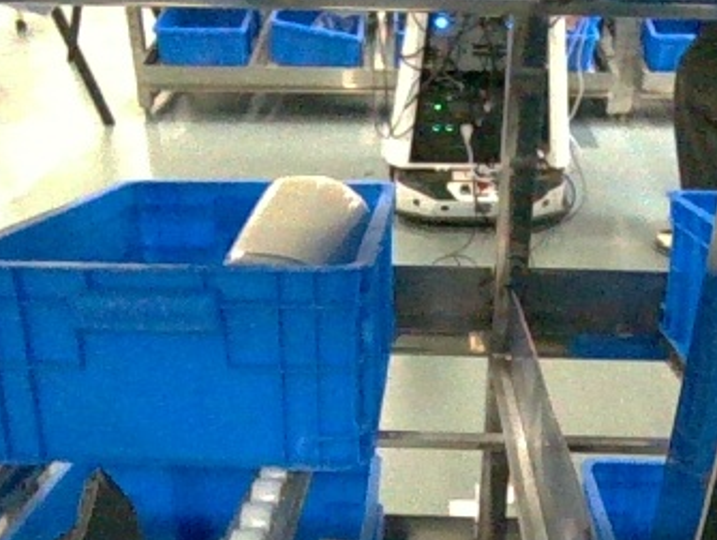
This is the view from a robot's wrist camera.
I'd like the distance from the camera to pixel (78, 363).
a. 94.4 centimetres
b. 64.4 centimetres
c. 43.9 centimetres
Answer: b.
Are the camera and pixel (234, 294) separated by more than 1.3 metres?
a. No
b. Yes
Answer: a.
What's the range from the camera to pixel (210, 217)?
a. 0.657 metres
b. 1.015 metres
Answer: b.
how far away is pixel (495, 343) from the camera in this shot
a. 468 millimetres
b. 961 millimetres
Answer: b.
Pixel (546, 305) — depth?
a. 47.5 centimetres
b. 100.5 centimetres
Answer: b.
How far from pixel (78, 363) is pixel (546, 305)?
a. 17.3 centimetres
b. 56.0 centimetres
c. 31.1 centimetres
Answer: b.
